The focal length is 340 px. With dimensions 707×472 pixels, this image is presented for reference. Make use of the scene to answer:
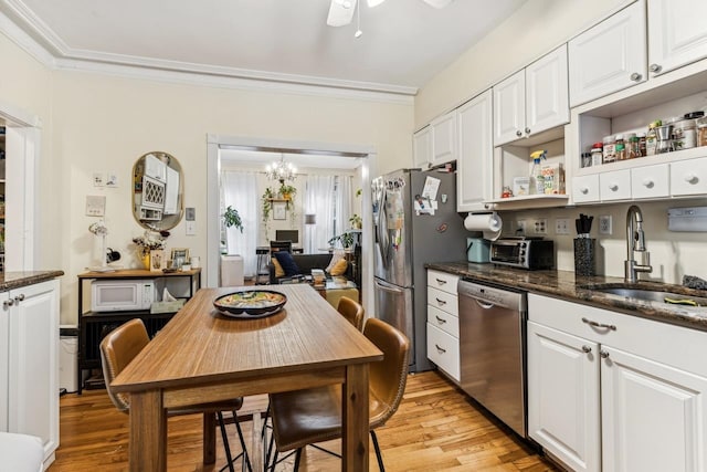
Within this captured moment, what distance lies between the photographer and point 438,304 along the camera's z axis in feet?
9.05

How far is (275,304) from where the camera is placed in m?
1.49

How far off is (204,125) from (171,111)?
0.96 ft

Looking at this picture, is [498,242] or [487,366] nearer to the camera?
[487,366]

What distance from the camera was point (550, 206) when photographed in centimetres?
209

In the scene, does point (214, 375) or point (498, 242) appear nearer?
point (214, 375)

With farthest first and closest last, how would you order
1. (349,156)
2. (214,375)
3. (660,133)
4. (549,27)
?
1. (349,156)
2. (549,27)
3. (660,133)
4. (214,375)

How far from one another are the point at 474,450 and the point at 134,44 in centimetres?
367

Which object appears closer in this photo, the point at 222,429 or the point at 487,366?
the point at 222,429

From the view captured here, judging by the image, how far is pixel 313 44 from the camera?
2695 millimetres

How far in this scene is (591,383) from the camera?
1.48 metres

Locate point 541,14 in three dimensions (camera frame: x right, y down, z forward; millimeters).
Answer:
(1191, -1397, 2164)

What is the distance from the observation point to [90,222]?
9.50ft

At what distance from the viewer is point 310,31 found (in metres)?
2.52

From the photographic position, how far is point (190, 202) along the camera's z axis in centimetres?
309

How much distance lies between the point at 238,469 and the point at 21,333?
1216 mm

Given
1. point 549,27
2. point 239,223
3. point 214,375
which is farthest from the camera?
point 239,223

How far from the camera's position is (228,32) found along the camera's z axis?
252cm

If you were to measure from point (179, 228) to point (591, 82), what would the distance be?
3.17 metres

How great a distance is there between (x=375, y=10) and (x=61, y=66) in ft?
8.50

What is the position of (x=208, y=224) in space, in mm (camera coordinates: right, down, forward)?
(-1324, -101, 3121)

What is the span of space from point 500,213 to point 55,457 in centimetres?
331

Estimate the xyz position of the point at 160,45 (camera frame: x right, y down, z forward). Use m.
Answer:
(-1.52, -1.50, 2.70)
